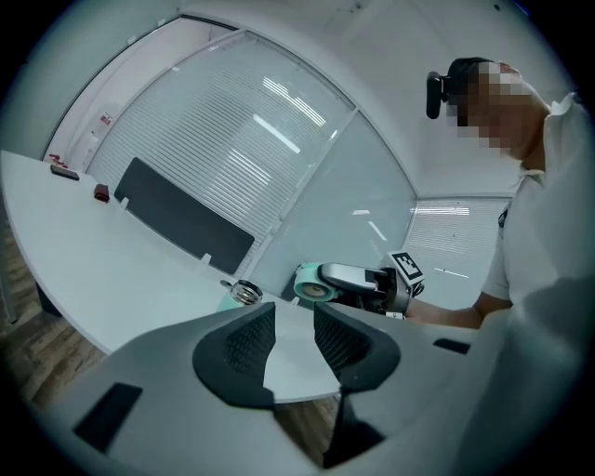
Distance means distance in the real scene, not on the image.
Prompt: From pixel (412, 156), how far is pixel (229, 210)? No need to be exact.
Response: About 208 cm

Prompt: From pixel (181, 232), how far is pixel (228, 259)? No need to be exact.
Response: About 28 cm

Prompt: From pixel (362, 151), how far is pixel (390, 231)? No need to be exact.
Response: About 80 cm

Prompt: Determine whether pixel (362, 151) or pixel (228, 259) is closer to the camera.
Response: Pixel (228, 259)

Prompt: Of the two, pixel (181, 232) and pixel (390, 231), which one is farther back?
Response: Pixel (390, 231)

